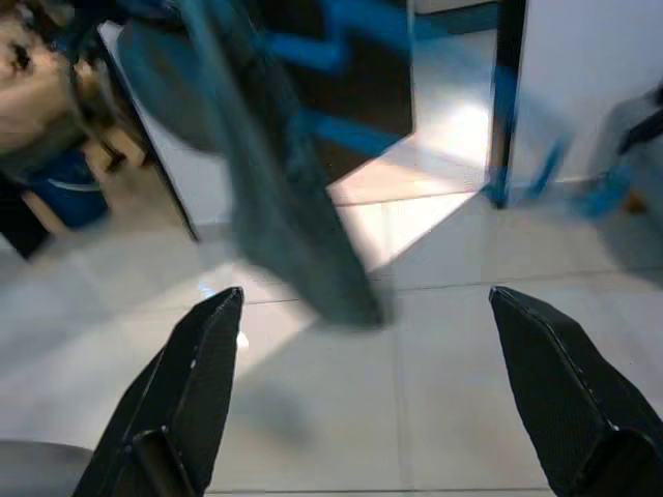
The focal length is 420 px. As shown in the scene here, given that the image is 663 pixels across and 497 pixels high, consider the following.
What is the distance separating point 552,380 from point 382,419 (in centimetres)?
87.1

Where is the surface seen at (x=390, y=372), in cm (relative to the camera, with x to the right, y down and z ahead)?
(13.2, 29.4, 94.2)

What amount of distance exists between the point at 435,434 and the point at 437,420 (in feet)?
0.09

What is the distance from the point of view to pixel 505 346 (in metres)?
0.11

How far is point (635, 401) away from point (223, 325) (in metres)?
0.08

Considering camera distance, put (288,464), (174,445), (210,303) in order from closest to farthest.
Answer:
(174,445)
(210,303)
(288,464)

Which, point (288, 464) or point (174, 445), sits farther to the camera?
point (288, 464)

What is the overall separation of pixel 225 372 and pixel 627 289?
112.9 centimetres

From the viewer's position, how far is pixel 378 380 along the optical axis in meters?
0.93

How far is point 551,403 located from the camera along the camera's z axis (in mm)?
82

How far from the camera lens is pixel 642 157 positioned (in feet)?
3.09

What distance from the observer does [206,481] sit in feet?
0.27

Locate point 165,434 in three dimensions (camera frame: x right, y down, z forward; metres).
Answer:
(-0.027, 0.031, 0.067)

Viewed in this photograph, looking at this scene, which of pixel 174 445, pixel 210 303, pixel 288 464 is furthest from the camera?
pixel 288 464

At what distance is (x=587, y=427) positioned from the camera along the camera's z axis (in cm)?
7.1

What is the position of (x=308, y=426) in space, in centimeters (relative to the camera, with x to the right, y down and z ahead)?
(-4.9, 39.2, 88.7)

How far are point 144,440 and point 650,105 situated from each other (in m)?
1.26

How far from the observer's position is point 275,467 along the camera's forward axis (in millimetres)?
840

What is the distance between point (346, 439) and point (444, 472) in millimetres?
201

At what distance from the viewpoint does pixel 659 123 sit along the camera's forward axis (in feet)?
2.94

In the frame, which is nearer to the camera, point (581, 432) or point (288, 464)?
point (581, 432)

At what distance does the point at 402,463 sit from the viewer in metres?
0.82
